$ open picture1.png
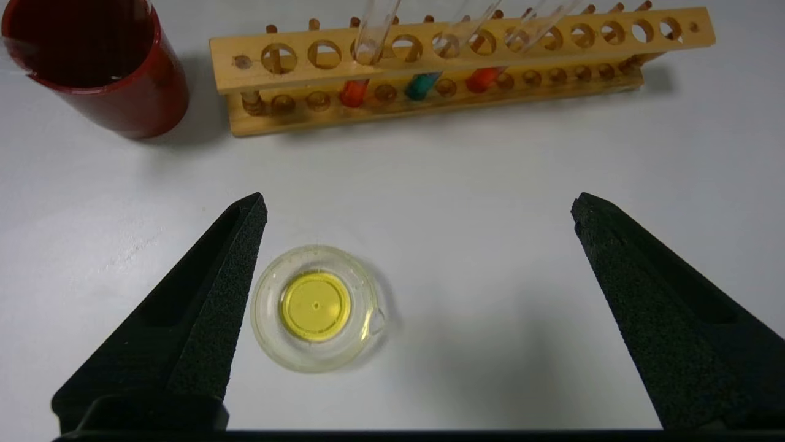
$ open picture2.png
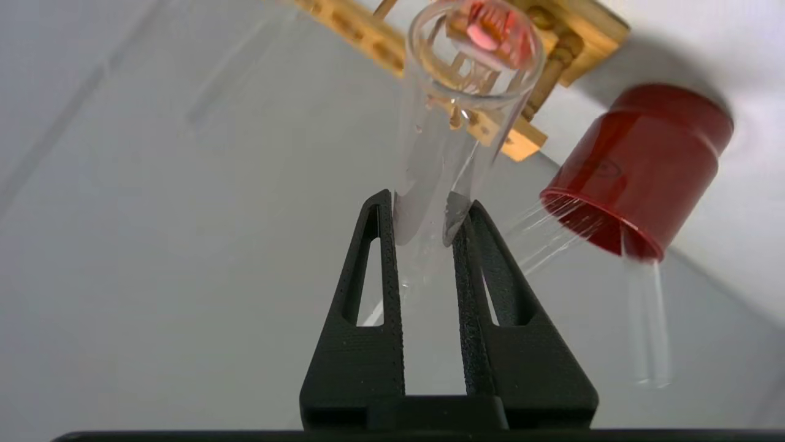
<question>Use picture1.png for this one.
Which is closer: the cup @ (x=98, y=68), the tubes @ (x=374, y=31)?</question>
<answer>Measured from the camera, the closer of the cup @ (x=98, y=68) and the tubes @ (x=374, y=31) is the tubes.</answer>
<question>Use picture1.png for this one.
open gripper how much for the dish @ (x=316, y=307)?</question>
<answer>A gripper closing on the dish @ (x=316, y=307) needs an opening of about 4.0 inches.</answer>
